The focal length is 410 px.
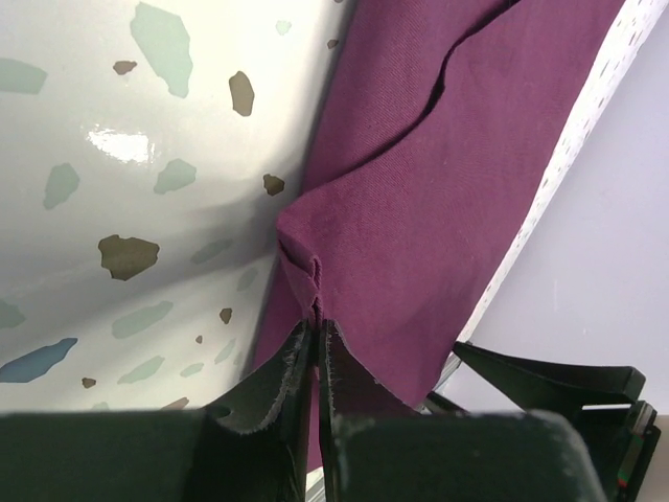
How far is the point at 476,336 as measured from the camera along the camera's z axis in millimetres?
885

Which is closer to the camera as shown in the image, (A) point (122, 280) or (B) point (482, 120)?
(A) point (122, 280)

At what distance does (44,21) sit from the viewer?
7.8cm

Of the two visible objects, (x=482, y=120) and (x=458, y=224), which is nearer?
(x=482, y=120)

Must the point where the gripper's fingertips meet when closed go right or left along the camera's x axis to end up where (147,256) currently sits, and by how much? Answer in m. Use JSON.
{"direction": "left", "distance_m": 0.051}

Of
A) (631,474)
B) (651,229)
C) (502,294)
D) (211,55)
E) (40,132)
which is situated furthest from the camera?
(502,294)

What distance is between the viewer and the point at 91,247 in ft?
0.359

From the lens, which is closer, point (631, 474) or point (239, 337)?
point (239, 337)

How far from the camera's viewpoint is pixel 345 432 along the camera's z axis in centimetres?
3.3

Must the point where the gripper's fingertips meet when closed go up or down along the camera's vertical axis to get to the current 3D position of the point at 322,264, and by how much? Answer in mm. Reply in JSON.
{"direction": "up", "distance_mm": 20}

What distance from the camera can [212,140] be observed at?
121 millimetres

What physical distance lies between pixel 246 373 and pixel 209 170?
123mm

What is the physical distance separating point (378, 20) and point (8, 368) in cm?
15.2

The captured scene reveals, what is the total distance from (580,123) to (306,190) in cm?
55.7

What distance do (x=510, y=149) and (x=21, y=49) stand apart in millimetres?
281

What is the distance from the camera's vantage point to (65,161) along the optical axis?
0.093 m

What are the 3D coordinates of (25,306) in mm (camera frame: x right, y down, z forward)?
(-82, 14, 104)

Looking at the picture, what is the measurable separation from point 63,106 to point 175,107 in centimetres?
2.6

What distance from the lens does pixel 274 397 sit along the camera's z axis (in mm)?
78

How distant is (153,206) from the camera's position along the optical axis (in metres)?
0.117

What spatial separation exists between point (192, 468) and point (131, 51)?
0.095m

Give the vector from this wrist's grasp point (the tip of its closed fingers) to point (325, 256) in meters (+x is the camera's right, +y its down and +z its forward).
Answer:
(0.002, -0.023, 0.023)

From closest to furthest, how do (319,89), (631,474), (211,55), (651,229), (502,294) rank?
1. (211,55)
2. (319,89)
3. (631,474)
4. (651,229)
5. (502,294)

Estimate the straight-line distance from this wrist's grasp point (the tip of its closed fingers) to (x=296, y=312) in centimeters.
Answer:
3.4

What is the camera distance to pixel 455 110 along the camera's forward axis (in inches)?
7.83

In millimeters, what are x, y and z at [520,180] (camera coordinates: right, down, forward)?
(146, -61, 332)

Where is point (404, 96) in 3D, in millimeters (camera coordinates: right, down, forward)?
(25, -62, 159)
